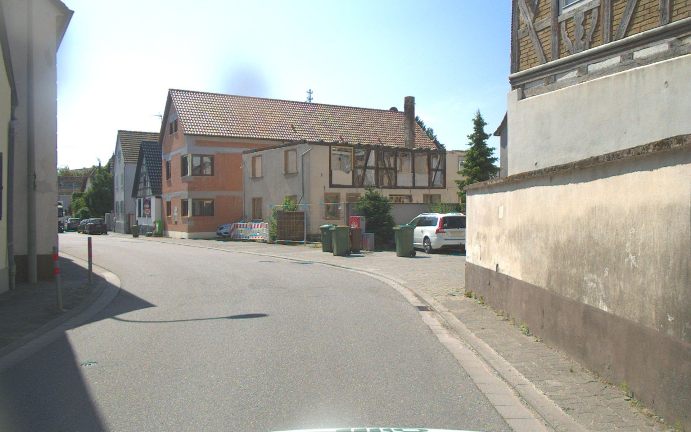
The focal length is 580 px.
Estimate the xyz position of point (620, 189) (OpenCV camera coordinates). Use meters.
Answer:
(2.37, -0.20, 5.11)

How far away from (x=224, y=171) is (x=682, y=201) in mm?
39504

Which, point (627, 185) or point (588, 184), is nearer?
point (627, 185)

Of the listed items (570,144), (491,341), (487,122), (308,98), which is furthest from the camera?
(308,98)

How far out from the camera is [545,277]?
274 inches

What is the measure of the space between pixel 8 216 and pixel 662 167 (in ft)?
39.1

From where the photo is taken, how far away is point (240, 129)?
4291cm

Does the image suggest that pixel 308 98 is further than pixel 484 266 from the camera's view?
Yes

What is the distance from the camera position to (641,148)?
15.1 ft

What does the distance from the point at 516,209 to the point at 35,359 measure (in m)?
6.18

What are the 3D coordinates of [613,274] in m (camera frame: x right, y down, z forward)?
(2.34, 0.53, 5.19)

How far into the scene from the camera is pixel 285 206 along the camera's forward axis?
32881mm

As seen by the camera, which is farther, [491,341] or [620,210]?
[491,341]

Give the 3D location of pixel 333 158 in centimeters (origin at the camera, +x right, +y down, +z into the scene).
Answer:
(-115, -332, 3721)

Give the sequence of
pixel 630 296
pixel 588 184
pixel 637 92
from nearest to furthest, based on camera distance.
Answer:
pixel 630 296 → pixel 588 184 → pixel 637 92

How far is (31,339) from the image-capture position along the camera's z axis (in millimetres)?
7303

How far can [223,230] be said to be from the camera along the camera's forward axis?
3872 cm

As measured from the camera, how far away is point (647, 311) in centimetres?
457

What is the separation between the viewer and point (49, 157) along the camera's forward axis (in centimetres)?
1333

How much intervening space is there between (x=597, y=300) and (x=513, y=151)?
19.8 ft

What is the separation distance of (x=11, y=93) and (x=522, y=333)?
434 inches

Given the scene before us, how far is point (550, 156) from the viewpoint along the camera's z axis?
10.2m

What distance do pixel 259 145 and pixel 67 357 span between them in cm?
3756
